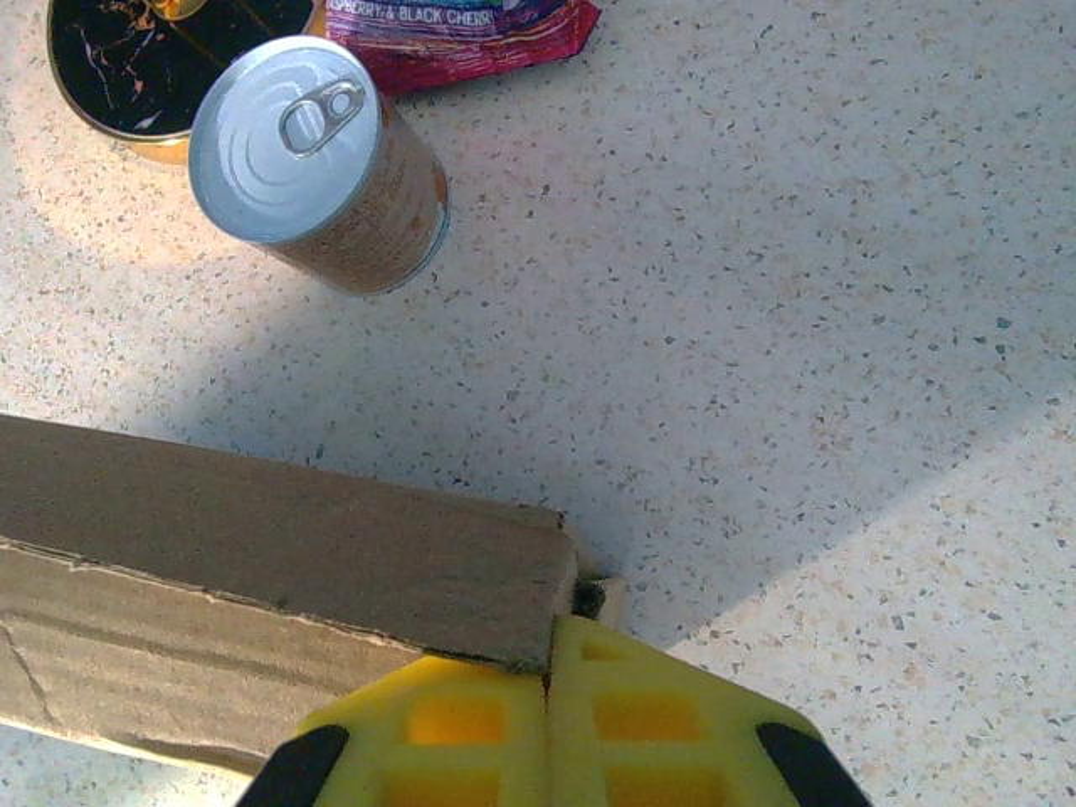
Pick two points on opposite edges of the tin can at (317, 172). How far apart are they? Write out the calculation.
Actual size ≈ 6.9 cm
Edges: (237, 238), (394, 111)
Size in pixels = √((394 − 237)² + (238 − 111)²) = 202 px
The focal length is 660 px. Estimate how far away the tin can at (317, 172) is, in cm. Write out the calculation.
Depth = focal length × actual size / size in pixels = 660 × 6.9 / 202 = 22.5 cm
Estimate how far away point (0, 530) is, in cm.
9.2
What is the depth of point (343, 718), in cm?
6.5
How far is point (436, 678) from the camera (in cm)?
7.3
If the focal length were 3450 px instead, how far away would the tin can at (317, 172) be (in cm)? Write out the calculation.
Depth = focal length × actual size / size in pixels = 3450 × 6.9 / 202 = 117.8 cm
